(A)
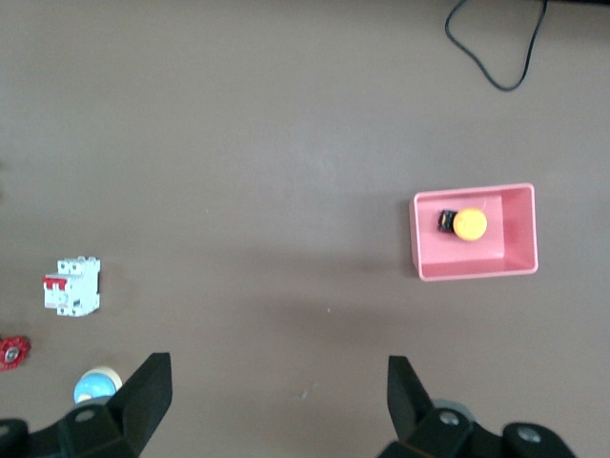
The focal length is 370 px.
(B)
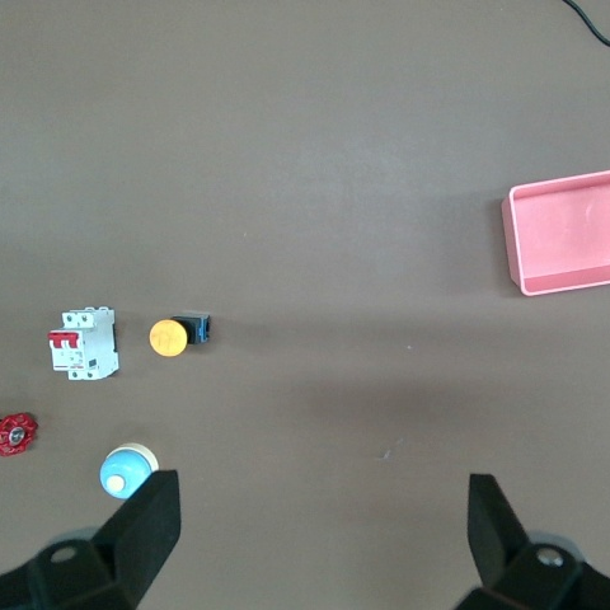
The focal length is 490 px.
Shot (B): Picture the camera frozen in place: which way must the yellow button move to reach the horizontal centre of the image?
right
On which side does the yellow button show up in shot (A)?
right
